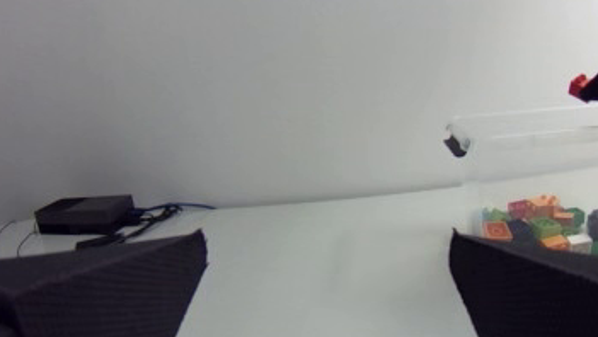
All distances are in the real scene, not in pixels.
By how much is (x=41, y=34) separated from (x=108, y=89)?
0.943ft

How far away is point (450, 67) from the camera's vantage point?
72.3 centimetres

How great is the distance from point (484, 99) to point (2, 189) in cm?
138.7

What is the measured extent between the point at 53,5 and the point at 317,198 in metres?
0.84

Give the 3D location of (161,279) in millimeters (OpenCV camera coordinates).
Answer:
(-32, 26, 83)

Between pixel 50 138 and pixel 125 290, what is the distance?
41.63 inches

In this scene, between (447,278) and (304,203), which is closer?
(447,278)

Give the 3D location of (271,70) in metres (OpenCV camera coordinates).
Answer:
(-0.058, -0.201, 0.777)

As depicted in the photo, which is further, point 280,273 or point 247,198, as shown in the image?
point 247,198

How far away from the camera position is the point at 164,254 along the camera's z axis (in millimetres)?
85

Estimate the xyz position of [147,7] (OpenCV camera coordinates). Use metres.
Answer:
(-0.351, -0.358, 0.776)

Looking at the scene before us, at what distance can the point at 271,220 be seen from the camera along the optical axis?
2.402 feet

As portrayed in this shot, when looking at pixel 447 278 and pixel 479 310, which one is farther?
pixel 447 278

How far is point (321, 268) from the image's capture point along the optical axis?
0.53m

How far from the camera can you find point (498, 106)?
0.73 metres

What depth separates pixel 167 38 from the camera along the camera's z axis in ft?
2.59

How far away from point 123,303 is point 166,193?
86.1cm

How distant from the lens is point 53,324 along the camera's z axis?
0.159ft

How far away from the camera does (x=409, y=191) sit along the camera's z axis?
2.636ft

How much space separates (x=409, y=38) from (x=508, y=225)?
471 millimetres

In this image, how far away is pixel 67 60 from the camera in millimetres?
836

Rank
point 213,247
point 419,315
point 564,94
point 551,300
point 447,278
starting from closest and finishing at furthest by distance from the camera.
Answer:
1. point 551,300
2. point 419,315
3. point 447,278
4. point 213,247
5. point 564,94

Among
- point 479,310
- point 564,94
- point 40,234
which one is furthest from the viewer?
point 40,234
